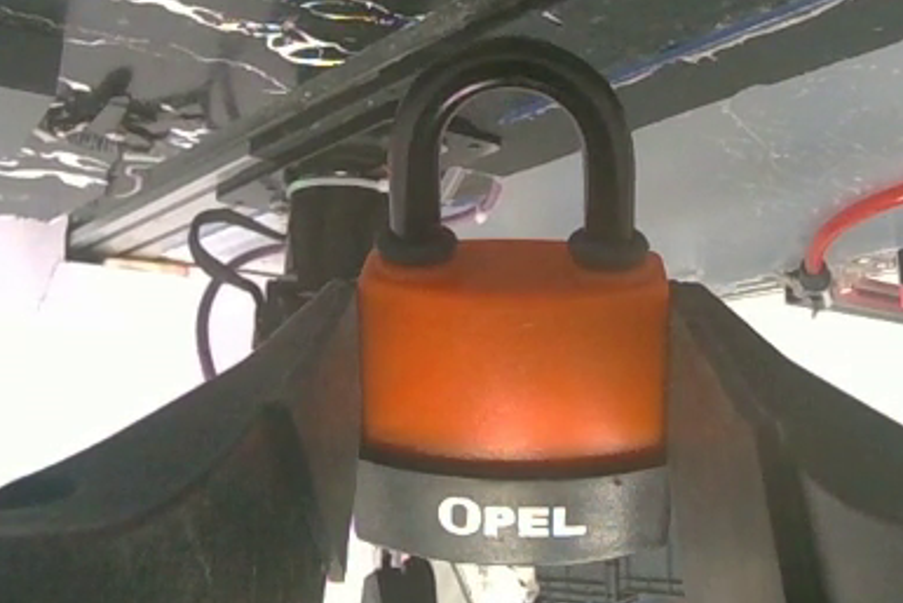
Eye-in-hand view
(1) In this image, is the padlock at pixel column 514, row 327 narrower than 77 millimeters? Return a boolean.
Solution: true
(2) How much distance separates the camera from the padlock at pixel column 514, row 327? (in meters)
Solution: roughly 0.132 meters
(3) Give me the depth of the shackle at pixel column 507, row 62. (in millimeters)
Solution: roughly 132 millimeters
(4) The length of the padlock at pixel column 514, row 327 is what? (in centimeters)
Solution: roughly 7.0 centimeters
